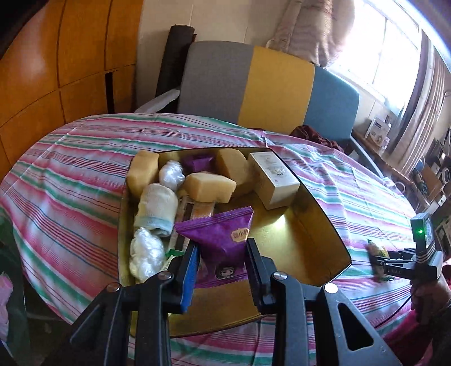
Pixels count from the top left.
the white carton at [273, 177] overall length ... 112 millimeters.
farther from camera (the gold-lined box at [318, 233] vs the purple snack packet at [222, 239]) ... The gold-lined box.
